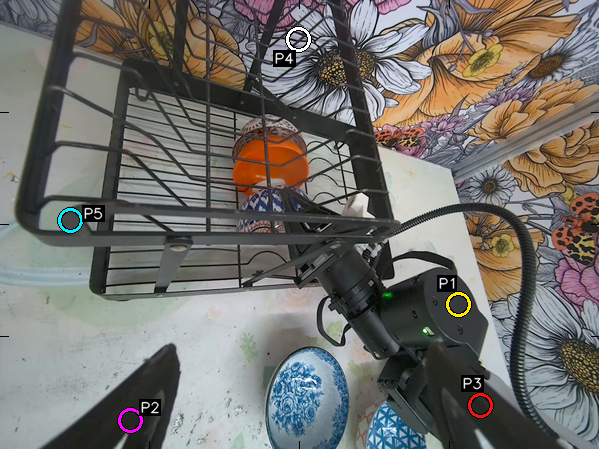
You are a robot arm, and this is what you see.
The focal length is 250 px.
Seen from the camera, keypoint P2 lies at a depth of 7.1 cm.
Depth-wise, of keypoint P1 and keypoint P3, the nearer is keypoint P3.
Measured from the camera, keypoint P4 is 38.8 cm away.
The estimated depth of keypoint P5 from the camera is 10.6 cm.
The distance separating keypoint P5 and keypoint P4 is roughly 40.1 cm.
